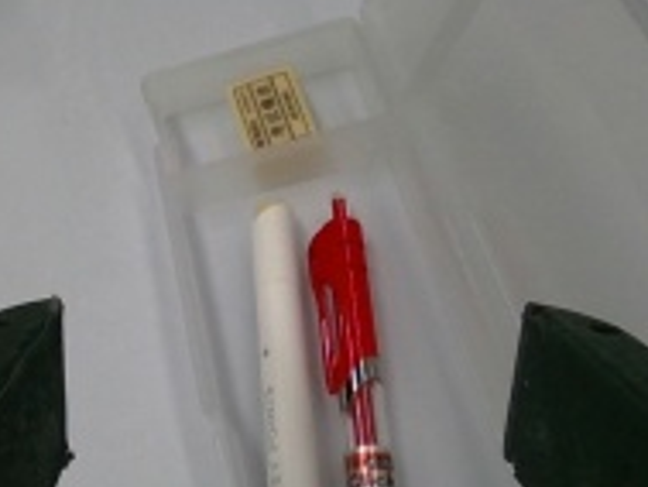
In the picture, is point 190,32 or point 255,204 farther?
point 190,32

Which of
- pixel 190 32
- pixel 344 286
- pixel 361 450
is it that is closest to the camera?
pixel 361 450

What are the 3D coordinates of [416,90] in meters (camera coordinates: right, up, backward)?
(0.028, 0.047, -0.241)

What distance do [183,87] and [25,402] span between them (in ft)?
0.597

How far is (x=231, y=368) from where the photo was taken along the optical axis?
20.5 cm

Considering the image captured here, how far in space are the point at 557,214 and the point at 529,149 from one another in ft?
0.062

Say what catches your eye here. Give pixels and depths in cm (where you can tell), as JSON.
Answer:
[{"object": "clear plastic pencil case", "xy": [588, 176]}, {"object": "white pen", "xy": [289, 450], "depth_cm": 17.9}, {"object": "red pen", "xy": [365, 464], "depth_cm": 17.7}, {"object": "small yellowish eraser", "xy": [272, 108], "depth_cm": 23.5}]

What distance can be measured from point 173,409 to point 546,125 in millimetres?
123

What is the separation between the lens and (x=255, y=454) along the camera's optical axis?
0.631 ft

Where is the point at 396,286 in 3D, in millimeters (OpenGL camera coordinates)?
(20, -12, -216)

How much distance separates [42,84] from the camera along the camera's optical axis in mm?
268

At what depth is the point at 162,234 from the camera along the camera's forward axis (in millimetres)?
230

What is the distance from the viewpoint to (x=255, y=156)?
227mm

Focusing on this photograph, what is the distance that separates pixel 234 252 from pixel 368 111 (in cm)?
6.5

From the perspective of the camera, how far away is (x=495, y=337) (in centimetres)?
20.6

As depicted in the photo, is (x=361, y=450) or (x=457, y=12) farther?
(x=457, y=12)

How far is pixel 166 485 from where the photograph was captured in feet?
0.620

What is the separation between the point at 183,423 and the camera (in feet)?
0.649
